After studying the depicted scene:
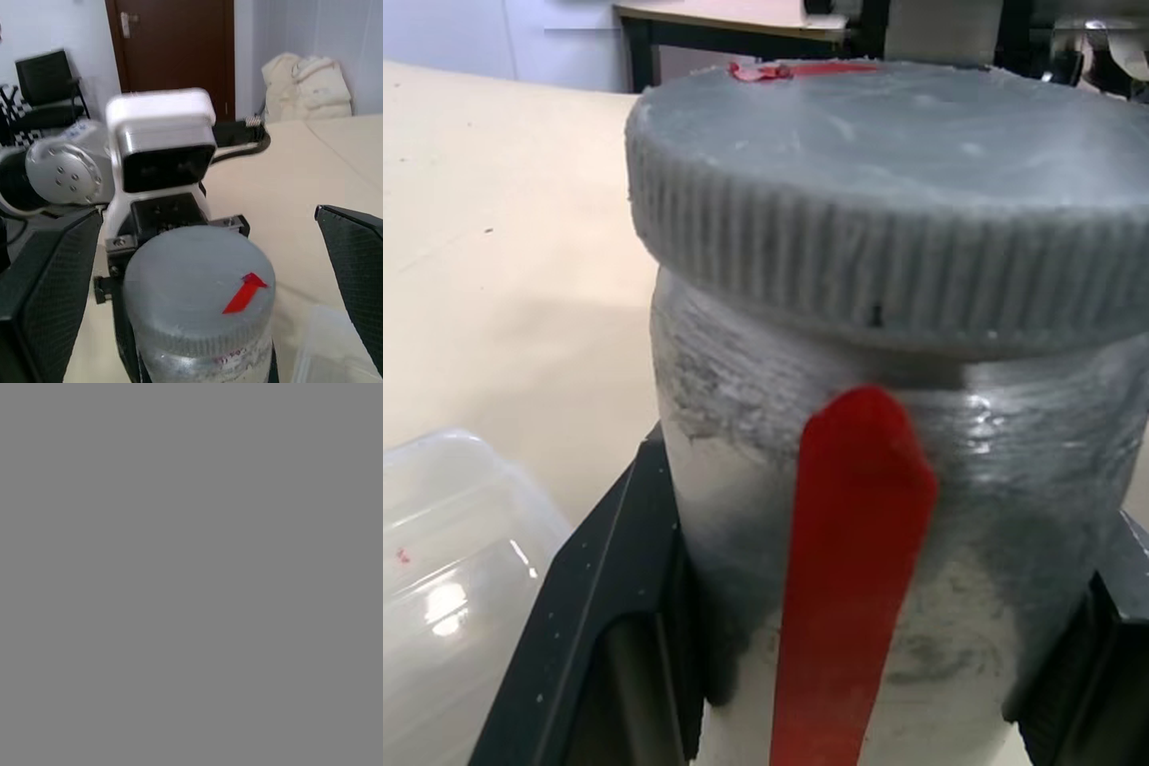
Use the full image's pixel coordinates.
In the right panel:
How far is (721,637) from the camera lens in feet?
0.214

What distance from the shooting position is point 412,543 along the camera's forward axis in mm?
216

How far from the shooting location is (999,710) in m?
0.064

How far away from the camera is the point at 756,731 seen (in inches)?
2.69

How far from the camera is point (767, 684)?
0.064m

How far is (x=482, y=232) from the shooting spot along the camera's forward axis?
0.408 metres

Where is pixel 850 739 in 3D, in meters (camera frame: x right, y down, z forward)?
(0.009, 0.036, 0.063)

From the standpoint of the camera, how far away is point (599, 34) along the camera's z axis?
3.442 ft

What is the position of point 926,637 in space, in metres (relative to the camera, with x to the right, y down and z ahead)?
(0.015, 0.024, 0.057)

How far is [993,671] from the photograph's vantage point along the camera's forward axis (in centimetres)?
6.0

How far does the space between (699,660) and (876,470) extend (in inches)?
1.23

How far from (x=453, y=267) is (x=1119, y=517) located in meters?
0.386

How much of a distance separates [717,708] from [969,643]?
0.101ft
